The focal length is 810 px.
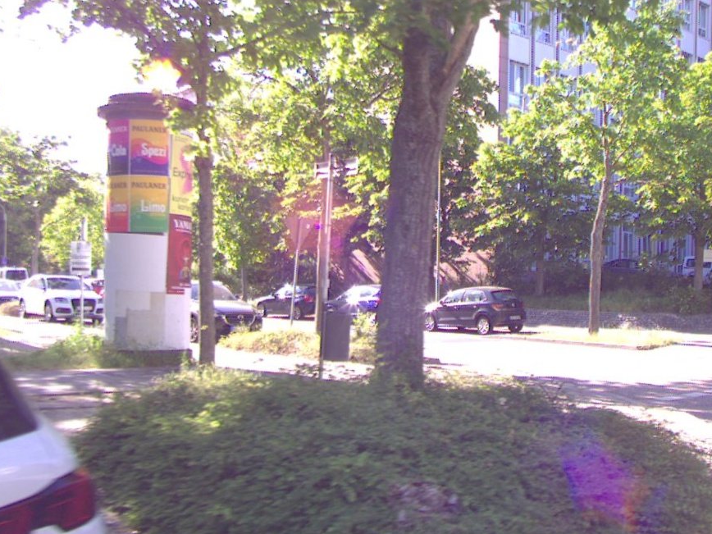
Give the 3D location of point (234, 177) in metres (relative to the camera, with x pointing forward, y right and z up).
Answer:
(37.27, -5.48, 3.91)

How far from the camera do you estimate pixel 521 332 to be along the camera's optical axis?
930 inches

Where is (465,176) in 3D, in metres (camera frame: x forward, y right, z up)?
(34.13, 4.62, 3.64)

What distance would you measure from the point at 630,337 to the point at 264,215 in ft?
72.3

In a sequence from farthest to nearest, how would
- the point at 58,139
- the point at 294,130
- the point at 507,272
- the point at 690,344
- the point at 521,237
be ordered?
the point at 507,272 → the point at 58,139 → the point at 521,237 → the point at 690,344 → the point at 294,130

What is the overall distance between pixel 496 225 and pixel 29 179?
18.0 metres

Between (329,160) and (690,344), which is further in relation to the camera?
(329,160)

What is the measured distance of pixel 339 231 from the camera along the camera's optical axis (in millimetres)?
37844

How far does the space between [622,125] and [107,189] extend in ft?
46.6

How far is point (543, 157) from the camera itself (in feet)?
97.6

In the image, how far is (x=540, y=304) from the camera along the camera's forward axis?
1201 inches

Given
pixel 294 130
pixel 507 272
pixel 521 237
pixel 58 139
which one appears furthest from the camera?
pixel 507 272

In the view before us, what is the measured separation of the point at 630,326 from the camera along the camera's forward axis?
1024 inches

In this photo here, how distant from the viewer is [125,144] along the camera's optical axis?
41.5 feet

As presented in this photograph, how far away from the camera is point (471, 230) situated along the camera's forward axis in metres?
31.6

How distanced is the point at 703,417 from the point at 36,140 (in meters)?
29.1

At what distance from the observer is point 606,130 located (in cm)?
2154

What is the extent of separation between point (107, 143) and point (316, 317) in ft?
68.3

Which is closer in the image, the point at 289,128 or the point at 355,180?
the point at 289,128

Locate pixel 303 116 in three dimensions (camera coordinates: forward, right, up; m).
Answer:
(14.82, -0.94, 2.62)

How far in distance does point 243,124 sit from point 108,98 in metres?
3.72

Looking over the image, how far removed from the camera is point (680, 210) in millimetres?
25967

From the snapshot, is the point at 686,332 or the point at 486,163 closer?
the point at 686,332
